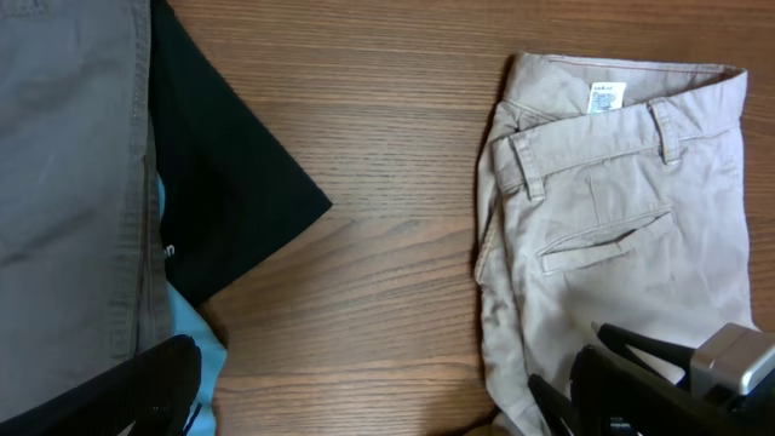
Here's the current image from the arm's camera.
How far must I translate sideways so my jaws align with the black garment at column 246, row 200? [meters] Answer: It's 0.107 m to the left.
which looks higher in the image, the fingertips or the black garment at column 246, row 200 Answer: The black garment at column 246, row 200 is higher in the image.
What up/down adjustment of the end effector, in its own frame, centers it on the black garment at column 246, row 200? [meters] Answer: The gripper's vertical error to the black garment at column 246, row 200, expressed in its own frame, is 0.045 m down.
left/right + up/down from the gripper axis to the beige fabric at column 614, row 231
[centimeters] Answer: To center the beige fabric at column 614, row 231 on the tool axis, the gripper moves 19.5 cm to the right and 8.7 cm down.
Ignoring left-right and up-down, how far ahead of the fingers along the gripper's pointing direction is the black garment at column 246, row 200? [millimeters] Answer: Looks like 200 mm.
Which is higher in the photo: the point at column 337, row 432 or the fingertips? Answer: In the photo, the fingertips appear higher than the point at column 337, row 432.
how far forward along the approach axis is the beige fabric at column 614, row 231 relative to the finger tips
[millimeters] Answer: 229 mm more.
